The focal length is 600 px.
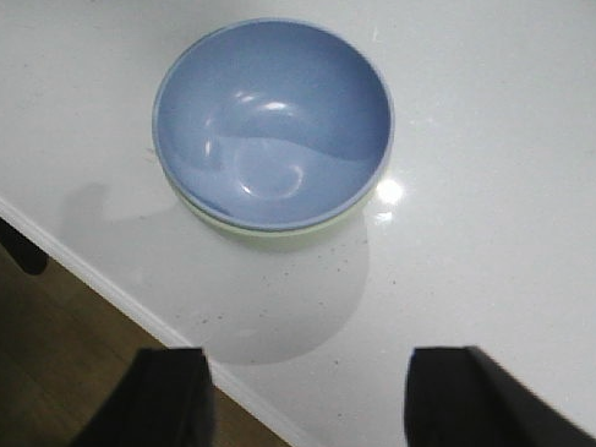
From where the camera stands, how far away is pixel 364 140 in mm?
368

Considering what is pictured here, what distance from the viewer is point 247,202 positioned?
376 mm

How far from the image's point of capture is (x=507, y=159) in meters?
0.410

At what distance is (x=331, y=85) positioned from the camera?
38.0 cm

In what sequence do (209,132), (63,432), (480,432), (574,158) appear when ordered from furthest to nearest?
1. (63,432)
2. (574,158)
3. (209,132)
4. (480,432)

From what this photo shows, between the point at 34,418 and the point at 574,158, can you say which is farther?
the point at 34,418

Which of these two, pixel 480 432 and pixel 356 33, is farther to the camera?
pixel 356 33

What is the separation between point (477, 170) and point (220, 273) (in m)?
0.184

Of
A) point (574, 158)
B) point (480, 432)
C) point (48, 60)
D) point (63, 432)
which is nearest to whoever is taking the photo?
point (480, 432)

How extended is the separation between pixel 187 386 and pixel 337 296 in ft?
0.884

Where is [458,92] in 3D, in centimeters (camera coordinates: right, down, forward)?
(11.6, -9.5, 44.0)

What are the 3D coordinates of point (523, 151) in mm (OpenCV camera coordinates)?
(153, -49, 413)

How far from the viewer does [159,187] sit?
40.3 cm

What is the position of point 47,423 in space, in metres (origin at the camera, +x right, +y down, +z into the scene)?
(-0.436, 0.347, 1.050)

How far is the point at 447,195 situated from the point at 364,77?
3.83 inches

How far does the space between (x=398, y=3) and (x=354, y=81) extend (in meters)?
0.157

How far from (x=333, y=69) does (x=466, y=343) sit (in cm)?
18.2

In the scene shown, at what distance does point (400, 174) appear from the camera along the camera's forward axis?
1.330 ft

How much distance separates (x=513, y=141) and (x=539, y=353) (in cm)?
15.0

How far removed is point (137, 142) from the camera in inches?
16.59

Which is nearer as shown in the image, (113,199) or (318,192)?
(318,192)

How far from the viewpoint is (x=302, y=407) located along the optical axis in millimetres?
330

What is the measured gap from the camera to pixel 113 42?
469 mm
